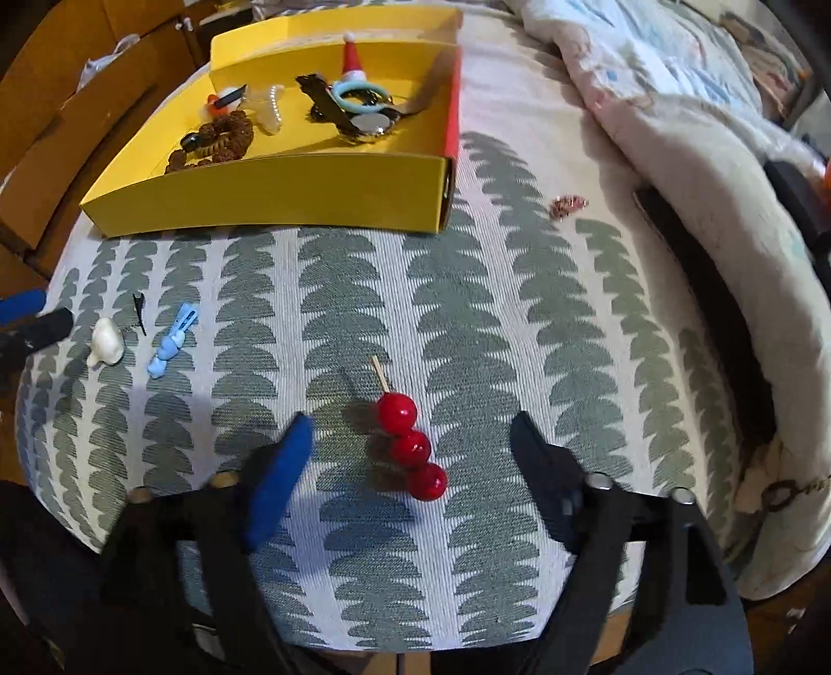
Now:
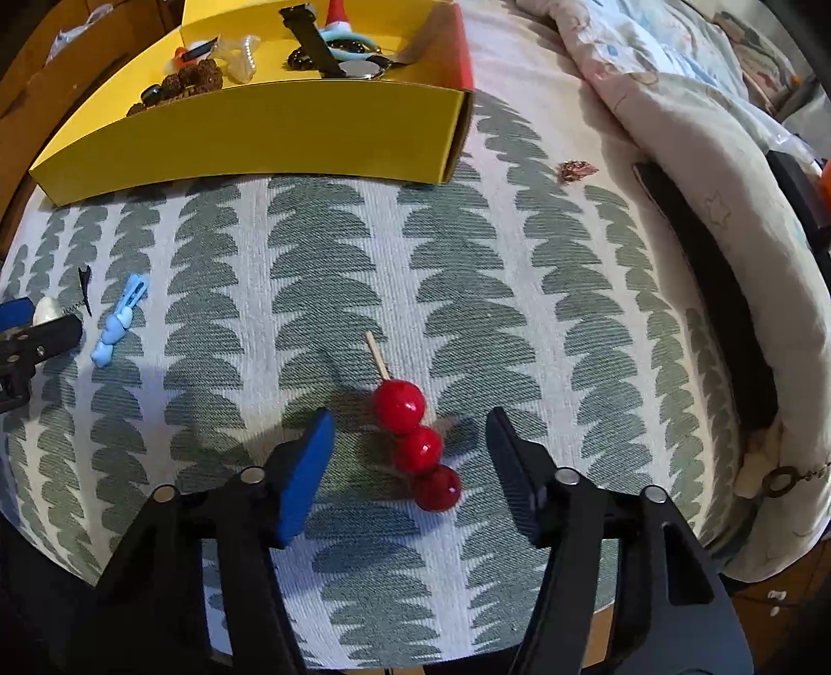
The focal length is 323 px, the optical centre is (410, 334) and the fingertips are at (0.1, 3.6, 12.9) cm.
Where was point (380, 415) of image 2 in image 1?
[382, 421]
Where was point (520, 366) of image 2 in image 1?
[503, 385]
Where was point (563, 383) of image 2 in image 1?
[542, 400]
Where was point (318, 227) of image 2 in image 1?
[338, 271]
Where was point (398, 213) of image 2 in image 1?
[403, 258]
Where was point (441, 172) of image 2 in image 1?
[437, 224]
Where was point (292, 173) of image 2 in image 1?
[317, 225]
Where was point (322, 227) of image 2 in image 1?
[341, 271]
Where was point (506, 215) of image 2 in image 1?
[497, 255]
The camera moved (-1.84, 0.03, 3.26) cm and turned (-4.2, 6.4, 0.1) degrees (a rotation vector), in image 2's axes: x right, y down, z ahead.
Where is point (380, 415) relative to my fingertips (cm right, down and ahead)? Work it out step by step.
Match in image 1: (382, 421)
Lens distortion: small
With the camera's turn undone = (382, 421) rotated by (4.2, -6.4, -0.1) degrees = (346, 397)
Disparity in x = 346 - 380 = -34 px
Pixels from centre = 346 - 410 = -64 px
Depth = (focal length * move right - pixels from centre * move ahead) / disparity = (323 * (-1.84) - (-64) * 3.26) / (-34) = (-594.32 - (-208.64)) / (-34) = -385.68 / (-34) = 11.3 cm
Right of the camera = (x - centre x) * depth / focal length = (380 - 410) * 11.3 / 323 = -1.0 cm
Down from the camera = (y - centre y) * depth / focal length = (415 - 334) * 11.3 / 323 = 2.8 cm
Offset = (right, down, depth) - fingertips = (-1.0, 2.8, 11.3) - (0.1, 3.6, 12.9) = (-1.1, -0.8, -1.6) cm
Is that point where the fingertips would close? maybe
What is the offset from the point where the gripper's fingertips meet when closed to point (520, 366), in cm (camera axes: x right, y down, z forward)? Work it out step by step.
Match in image 1: (503, 385)
Lens distortion: small
With the camera's turn undone = (503, 385) rotated by (4.2, -6.4, -0.1) degrees = (464, 360)
Disparity in x = 464 - 520 = -56 px
Pixels from centre = 464 - 410 = 54 px
Depth = (focal length * move right - pixels from centre * move ahead) / disparity = (323 * (-1.84) - 54 * 3.26) / (-56) = (-594.32 - 176.04) / (-56) = -770.36 / (-56) = 13.8 cm
Right of the camera: about 4.9 cm
Down from the camera: about 1.5 cm
Offset = (right, down, depth) - fingertips = (4.9, 1.5, 13.8) - (0.1, 3.6, 12.9) = (4.8, -2.1, 0.9) cm
Is that point where the fingertips would close? no
